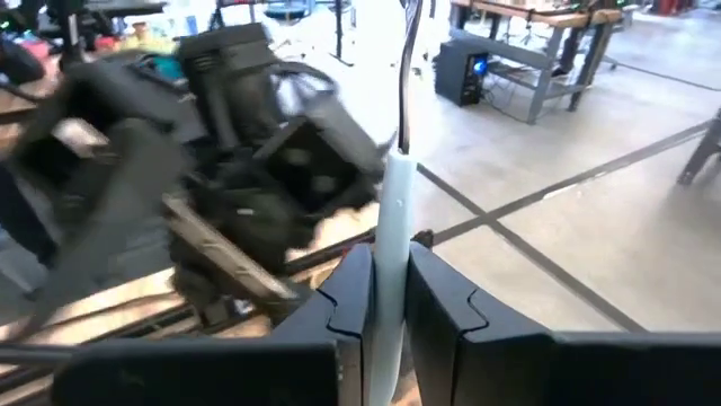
**Tell me how far into the scene the surface at x=462, y=105 sits, measured from the camera. Roughly is fine.**
3.5 m

**What distance separates the surface at x=648, y=37 from the camera? Roughly is fine.**
4.6 m

**Give an estimate of the distance between the surface at x=318, y=114 and the surface at x=462, y=105. Roughly is fine.**
3.6 m

**distance camera the surface at x=466, y=112
Roughly is fine.**
3.4 m

**How do the surface at x=90, y=303 and the surface at x=452, y=73 compare, which is closer to the camera?**
the surface at x=90, y=303

**How much further from the camera does the surface at x=484, y=142 appear to be than the surface at x=318, y=114? Roughly is fine.**
2.7 m

